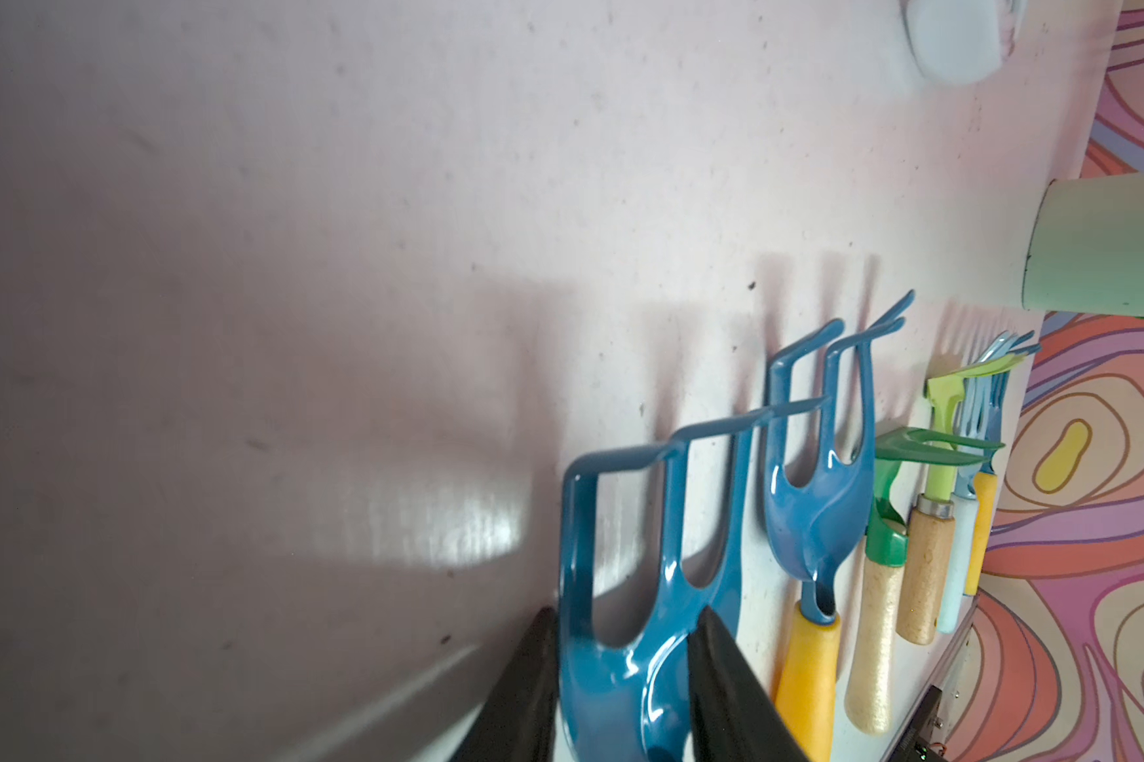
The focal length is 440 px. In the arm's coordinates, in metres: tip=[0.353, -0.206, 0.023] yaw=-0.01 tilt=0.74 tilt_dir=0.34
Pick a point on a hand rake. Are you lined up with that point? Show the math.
Hand rake: at (607, 674)
Where the gripper would land if it went straight down: (598, 613)
Gap right in the image ≈ 0.001 m
Gap up in the image ≈ -0.016 m
Image right, in the arm's axes = (cos(yaw), sin(yaw)) = (cos(-0.01), sin(-0.01)) = (1.000, -0.010)
Image up, in the arm's axes = (-sin(yaw), cos(yaw)) = (0.010, 1.000)
Move = gap right * image right + gap up * image up = 0.001 * (1.000, -0.010) + (-0.016) * (0.010, 1.000) = (0.001, -0.016) m
Target = tip + move = (0.353, -0.206) + (0.001, -0.016) = (0.354, -0.222) m
Length of the move = sqrt(0.001^2 + (-0.016)^2) = 0.016 m
Lined up (within 0.02 m)? 0.016 < 0.02, so yes
